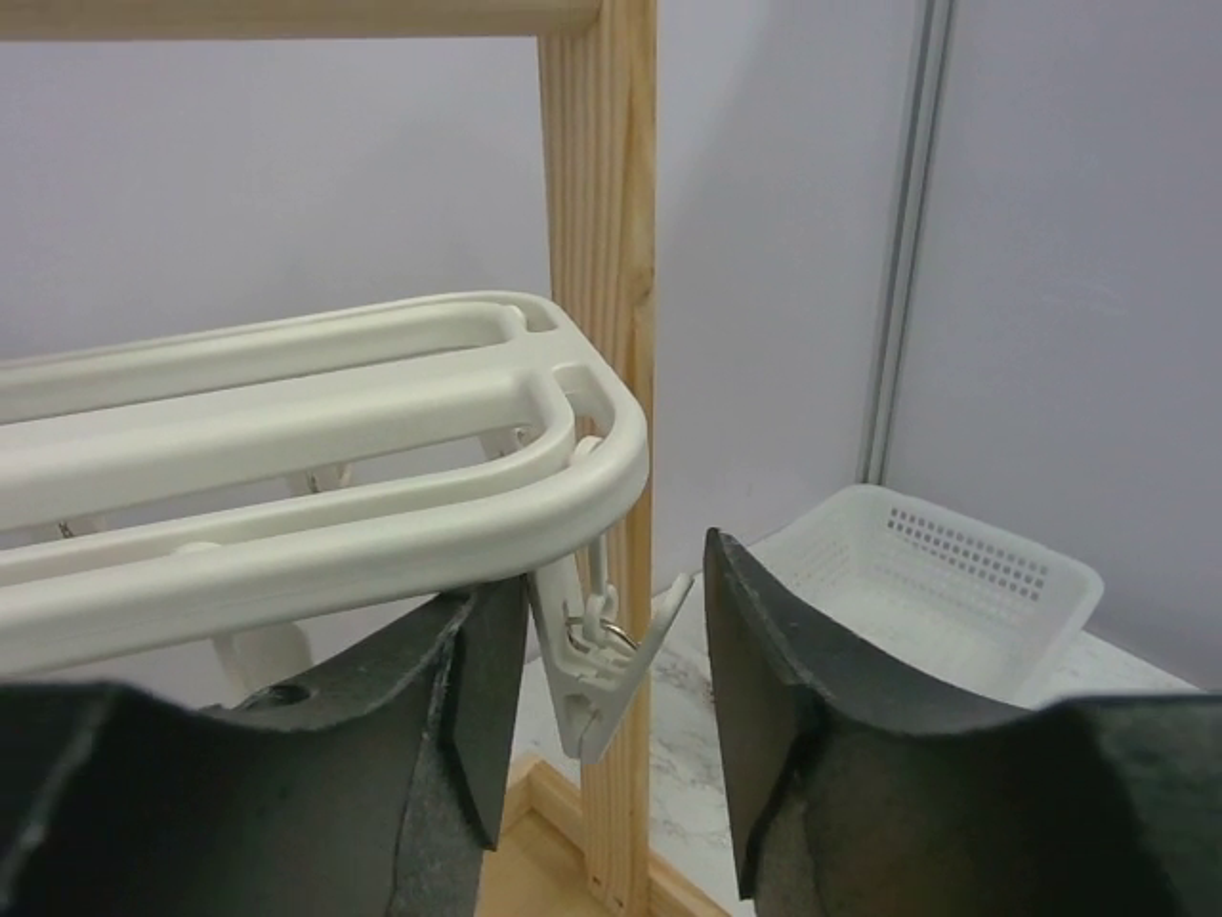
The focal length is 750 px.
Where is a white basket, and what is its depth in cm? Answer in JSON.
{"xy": [974, 602], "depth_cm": 77.2}
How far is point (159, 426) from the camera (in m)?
0.14
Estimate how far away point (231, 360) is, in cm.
16.3
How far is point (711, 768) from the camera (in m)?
0.63
